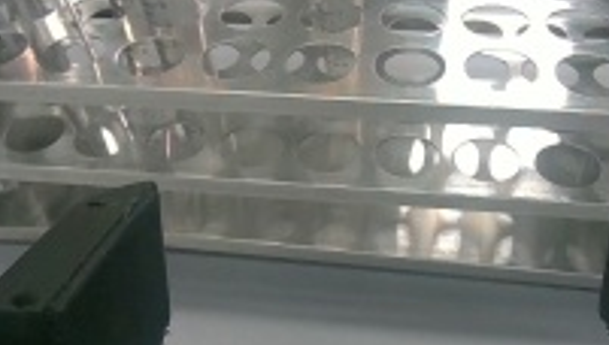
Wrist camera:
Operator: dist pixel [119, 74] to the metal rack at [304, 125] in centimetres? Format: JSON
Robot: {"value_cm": 5.1}
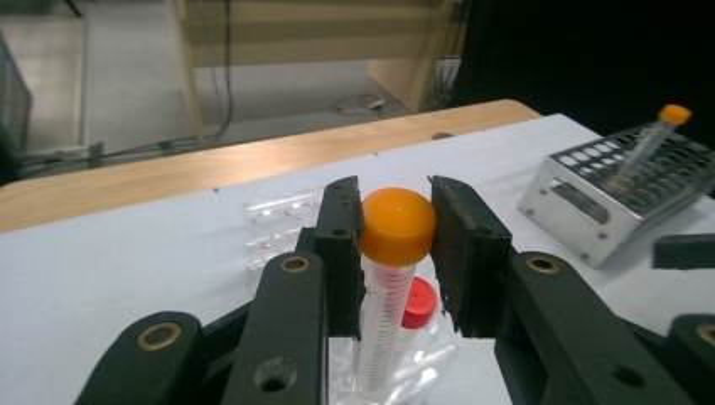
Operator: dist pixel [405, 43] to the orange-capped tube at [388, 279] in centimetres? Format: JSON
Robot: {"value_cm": 179.4}
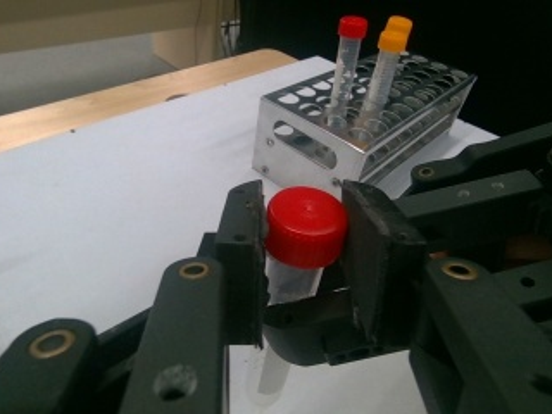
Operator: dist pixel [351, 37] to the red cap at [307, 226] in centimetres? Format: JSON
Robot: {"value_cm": 24.3}
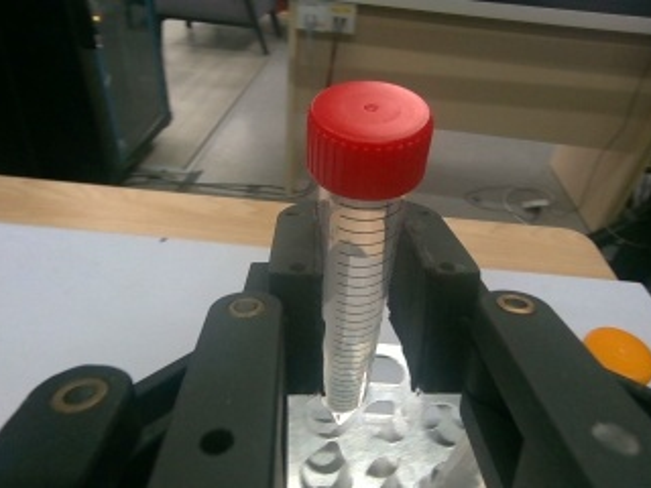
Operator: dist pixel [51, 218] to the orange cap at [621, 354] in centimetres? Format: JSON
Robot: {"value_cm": 44.8}
